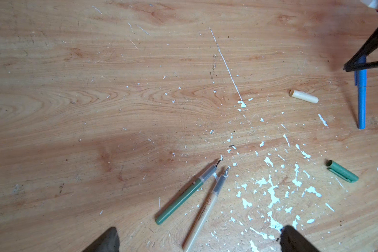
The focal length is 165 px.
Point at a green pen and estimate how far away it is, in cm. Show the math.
Location: (182, 198)
Edges: (156, 222), (218, 164)
Size in pixels = √((218 - 156)² + (222 - 164)²) = 85 px
Real size ≈ 11.8 cm
Distance = focal length × real size / size in pixels = 165 × 11.8 / 85 = 22.9 cm
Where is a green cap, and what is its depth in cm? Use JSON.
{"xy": [342, 171], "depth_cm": 29.6}
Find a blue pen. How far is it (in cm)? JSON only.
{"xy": [361, 101], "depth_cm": 33.7}
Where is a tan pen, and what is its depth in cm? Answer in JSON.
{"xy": [203, 216], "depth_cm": 23.1}
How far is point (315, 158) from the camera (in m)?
0.31
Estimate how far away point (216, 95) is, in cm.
30.4
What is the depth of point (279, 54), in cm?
36.9
